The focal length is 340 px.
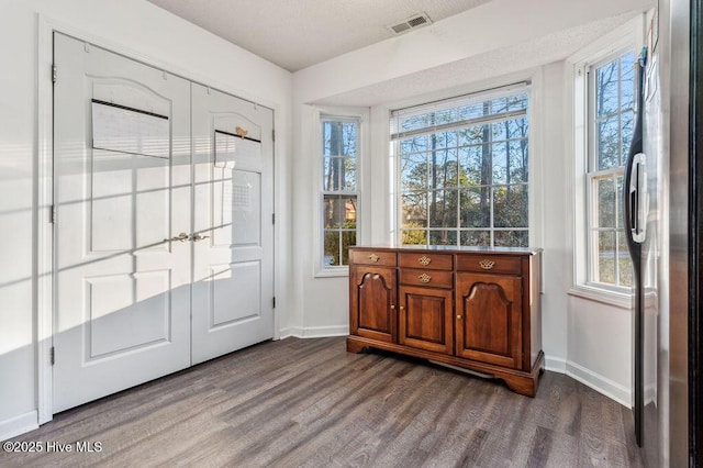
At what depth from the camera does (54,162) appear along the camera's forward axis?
1.95m

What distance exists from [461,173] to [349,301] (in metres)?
1.51

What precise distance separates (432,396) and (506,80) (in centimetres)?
245

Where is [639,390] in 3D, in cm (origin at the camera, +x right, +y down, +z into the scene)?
(122, 66, 146)

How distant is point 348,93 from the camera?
316 cm

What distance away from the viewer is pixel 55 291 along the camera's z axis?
195 centimetres

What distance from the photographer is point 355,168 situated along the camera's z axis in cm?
354

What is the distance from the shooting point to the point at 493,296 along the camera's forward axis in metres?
2.29

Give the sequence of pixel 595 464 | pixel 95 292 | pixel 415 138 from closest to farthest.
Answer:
pixel 595 464 < pixel 95 292 < pixel 415 138

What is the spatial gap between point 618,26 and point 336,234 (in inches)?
103

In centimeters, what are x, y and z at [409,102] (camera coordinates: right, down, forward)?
(55, -125, 327)

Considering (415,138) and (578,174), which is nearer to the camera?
(578,174)

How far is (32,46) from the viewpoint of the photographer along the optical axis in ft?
6.09

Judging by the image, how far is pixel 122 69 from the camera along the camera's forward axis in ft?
7.31

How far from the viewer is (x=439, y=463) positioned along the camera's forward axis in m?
1.54

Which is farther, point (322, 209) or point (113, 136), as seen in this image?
point (322, 209)

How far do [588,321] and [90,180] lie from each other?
335cm

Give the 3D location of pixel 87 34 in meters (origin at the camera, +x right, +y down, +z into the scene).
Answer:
(-1.58, -1.19, 2.06)

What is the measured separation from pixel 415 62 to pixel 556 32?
956 mm

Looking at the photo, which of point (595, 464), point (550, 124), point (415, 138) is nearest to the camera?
point (595, 464)

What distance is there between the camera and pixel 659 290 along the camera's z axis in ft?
2.26

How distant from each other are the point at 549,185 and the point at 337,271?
2.00 m

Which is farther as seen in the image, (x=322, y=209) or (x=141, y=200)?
(x=322, y=209)
